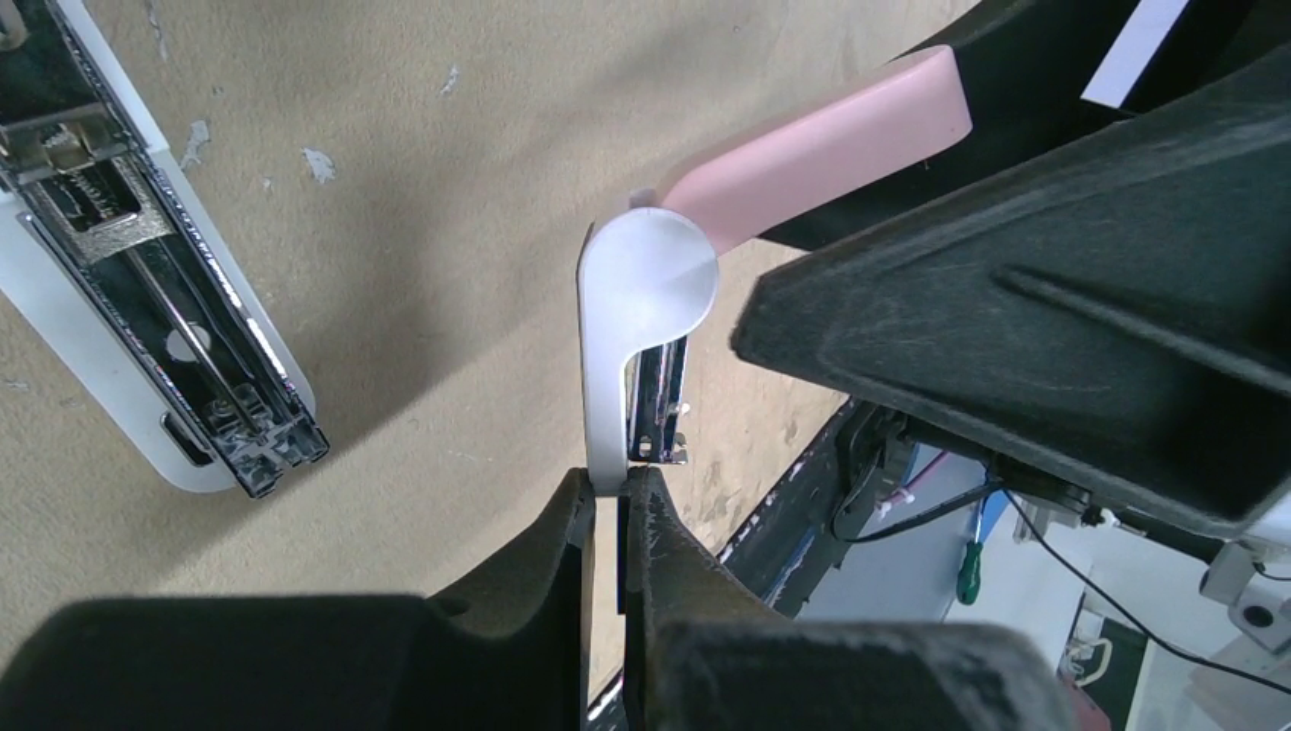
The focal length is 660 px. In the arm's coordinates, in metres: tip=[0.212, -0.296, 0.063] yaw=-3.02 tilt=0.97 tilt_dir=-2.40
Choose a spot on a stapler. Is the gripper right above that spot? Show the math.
Stapler: at (122, 280)
Where the gripper would land: (473, 419)
Gap right in the picture ≈ -0.076 m
Gap up in the picture ≈ 0.055 m
Picture right, in the arm's axes = (cos(yaw), sin(yaw)) = (cos(-3.02), sin(-3.02)) = (-0.993, -0.121)
Picture up, in the arm's axes = (-sin(yaw), cos(yaw)) = (0.121, -0.993)
Move = gap right * picture right + gap up * picture up = -0.076 * (-0.993, -0.121) + 0.055 * (0.121, -0.993) = (0.082, -0.045) m
New position = tip + move = (0.212, -0.296) + (0.082, -0.045) = (0.294, -0.341) m
Distance to move = sqrt(0.082^2 + (-0.045)^2) = 0.094 m
Lined up (within 0.02 m)? 0.094 >= 0.02, so no
